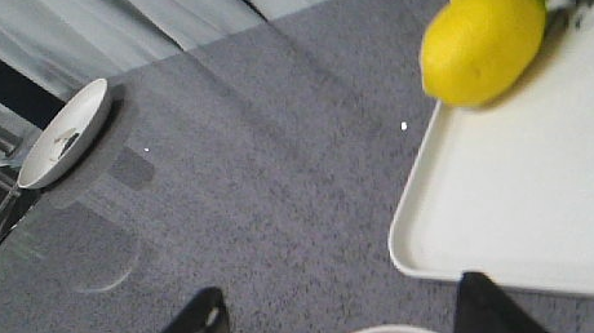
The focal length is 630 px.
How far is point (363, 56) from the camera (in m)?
0.578
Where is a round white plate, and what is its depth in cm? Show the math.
Pixel: (87, 111)
Opposite edges: (25, 187), (108, 87)
Size in pixels = sqrt((108 - 25)^2 + (187 - 87)^2) = 130 px
Real size ≈ 20.7 cm
Depth = focal length * real size / size in pixels = 630 * 20.7 / 130 = 100.3 cm
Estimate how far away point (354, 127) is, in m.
0.518
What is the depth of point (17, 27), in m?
1.149
